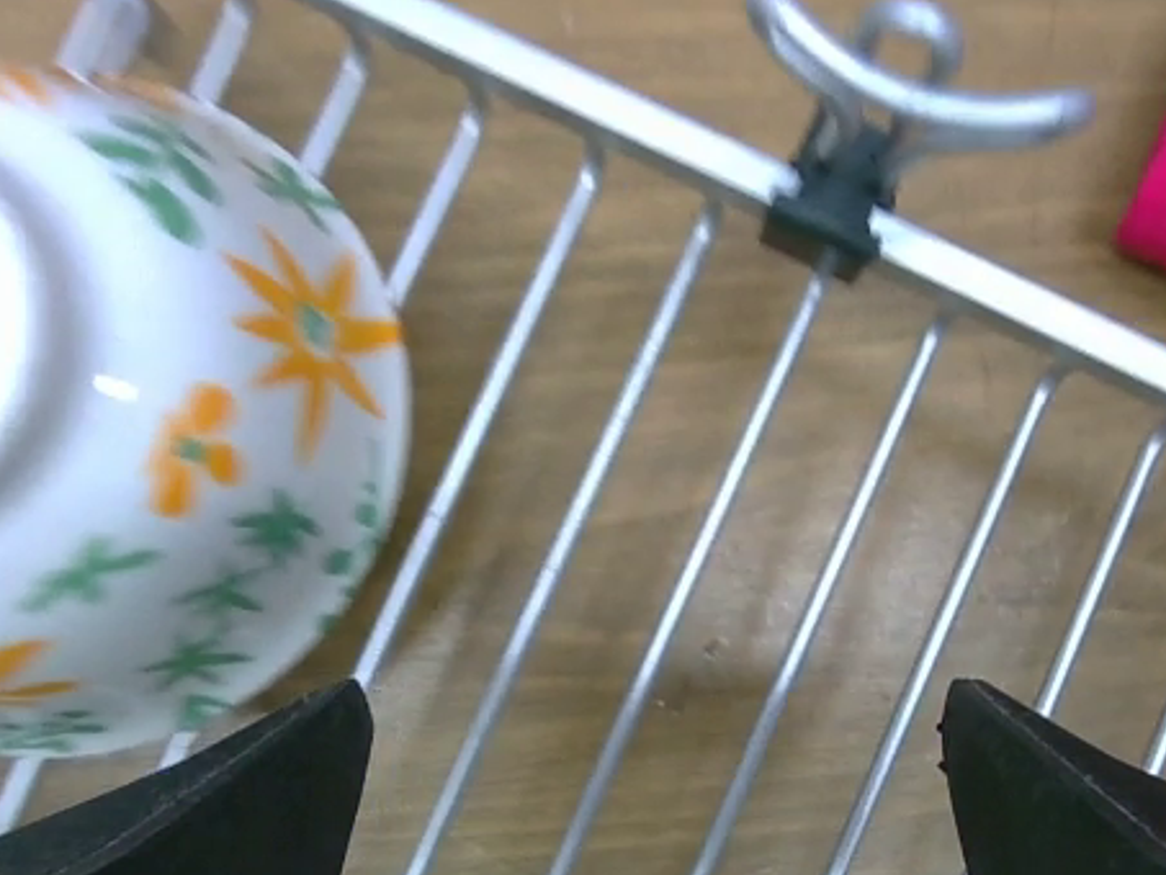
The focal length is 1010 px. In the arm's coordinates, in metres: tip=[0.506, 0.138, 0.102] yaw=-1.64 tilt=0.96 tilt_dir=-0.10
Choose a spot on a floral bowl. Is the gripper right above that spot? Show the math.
Floral bowl: pixel (137, 369)
Spot straight below the gripper: (650, 694)
Offset right in the picture ≈ -0.070 m
Offset up in the picture ≈ 0.047 m
Picture right, in the arm's axes = (cos(yaw), sin(yaw)) = (cos(-1.64), sin(-1.64)) = (-0.069, -0.998)
Picture up, in the arm's axes = (-sin(yaw), cos(yaw)) = (0.998, -0.069)
Move = offset right × picture right + offset up × picture up = -0.070 × (-0.069, -0.998) + 0.047 × (0.998, -0.069) = (0.052, 0.067) m
New position = tip + move = (0.506, 0.138) + (0.052, 0.067) = (0.558, 0.205) m
Length of the move = √(0.052² + 0.067²) = 0.085 m
Lined up (within 0.02 m)? 0.085 ≥ 0.02, so no
